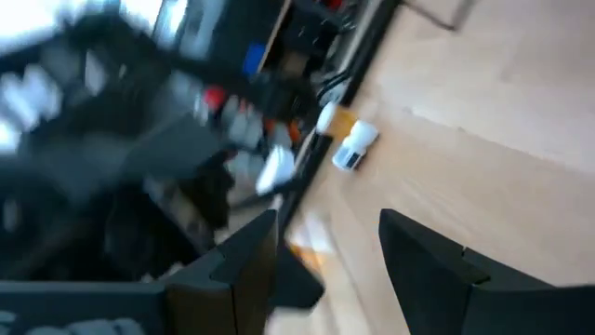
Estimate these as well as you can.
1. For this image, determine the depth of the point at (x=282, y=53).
~355.8 centimetres
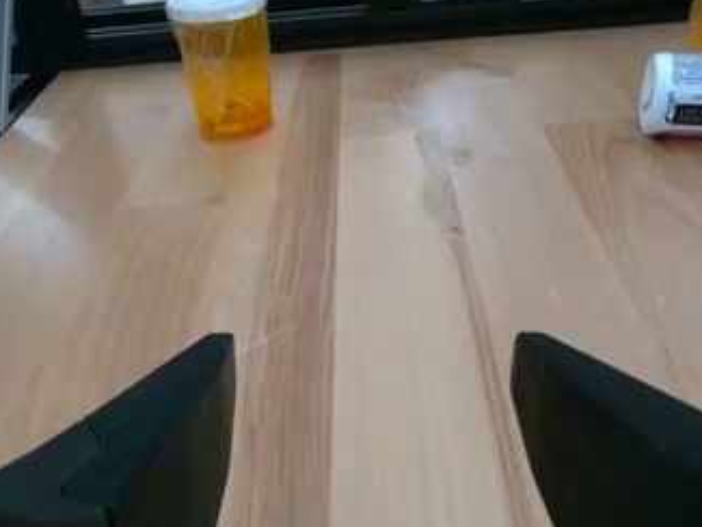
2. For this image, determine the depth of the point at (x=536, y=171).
~29.6 centimetres
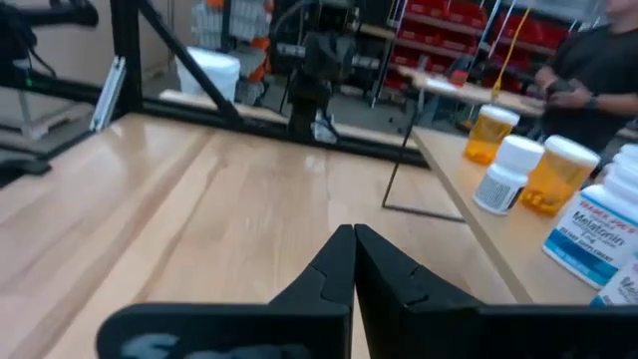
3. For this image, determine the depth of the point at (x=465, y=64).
~316.9 centimetres
